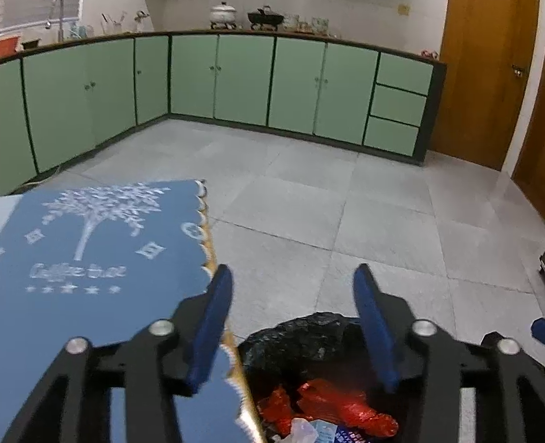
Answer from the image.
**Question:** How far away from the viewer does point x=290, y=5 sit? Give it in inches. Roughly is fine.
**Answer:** 82 in

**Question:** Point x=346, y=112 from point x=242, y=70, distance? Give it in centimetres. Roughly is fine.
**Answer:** 85 cm

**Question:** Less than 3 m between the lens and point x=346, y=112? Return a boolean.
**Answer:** true

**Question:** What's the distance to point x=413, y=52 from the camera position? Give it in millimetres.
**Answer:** 1981 mm

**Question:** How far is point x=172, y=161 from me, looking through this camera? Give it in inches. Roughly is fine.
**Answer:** 68 in

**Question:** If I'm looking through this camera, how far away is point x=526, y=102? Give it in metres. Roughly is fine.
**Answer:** 1.77 m

